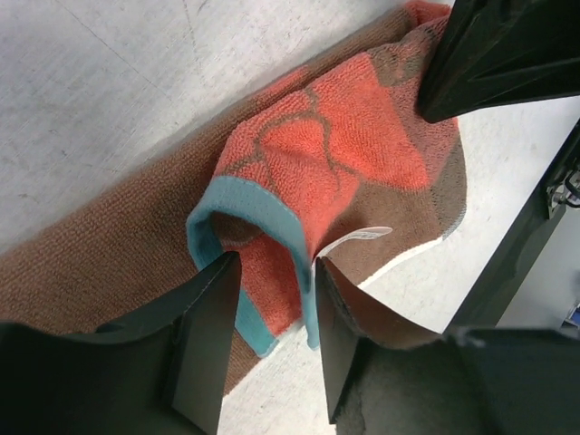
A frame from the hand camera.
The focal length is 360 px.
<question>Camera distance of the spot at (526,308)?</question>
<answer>The camera is 20.7 inches from the spot at (526,308).</answer>
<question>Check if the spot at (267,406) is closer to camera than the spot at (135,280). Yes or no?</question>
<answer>no</answer>
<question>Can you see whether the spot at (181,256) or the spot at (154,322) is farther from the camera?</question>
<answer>The spot at (181,256), it's more distant.</answer>
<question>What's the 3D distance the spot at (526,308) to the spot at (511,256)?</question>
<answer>About 6.8 inches.</answer>
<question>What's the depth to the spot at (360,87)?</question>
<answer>Maybe 6.4 inches.</answer>
